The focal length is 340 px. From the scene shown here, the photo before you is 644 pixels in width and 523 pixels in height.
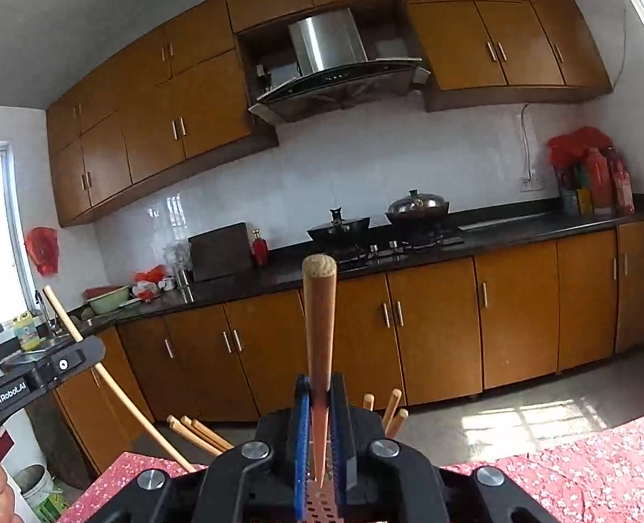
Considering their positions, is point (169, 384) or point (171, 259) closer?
point (169, 384)

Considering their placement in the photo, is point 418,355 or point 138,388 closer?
point 418,355

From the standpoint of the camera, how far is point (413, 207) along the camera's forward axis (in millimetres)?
1494

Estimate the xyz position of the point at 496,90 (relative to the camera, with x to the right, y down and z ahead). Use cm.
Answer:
(87.3, -88.9, 138.9)

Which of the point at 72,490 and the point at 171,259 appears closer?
the point at 72,490

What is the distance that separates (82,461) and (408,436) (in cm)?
164.1

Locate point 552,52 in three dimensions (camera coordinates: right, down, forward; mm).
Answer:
(1197, -1148, 1215)

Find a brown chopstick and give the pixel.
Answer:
(319, 327)

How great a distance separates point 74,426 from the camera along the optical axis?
1.177m

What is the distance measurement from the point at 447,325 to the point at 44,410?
202.4 centimetres

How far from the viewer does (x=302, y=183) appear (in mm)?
1937

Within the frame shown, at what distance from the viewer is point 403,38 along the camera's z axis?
5.368 feet

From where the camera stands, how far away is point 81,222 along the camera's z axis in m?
2.037

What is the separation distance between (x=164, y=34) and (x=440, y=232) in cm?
194.9

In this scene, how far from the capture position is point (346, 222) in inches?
60.59

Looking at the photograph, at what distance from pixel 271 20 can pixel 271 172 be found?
0.909m

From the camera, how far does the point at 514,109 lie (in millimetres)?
1643

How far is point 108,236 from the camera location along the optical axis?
2251 mm
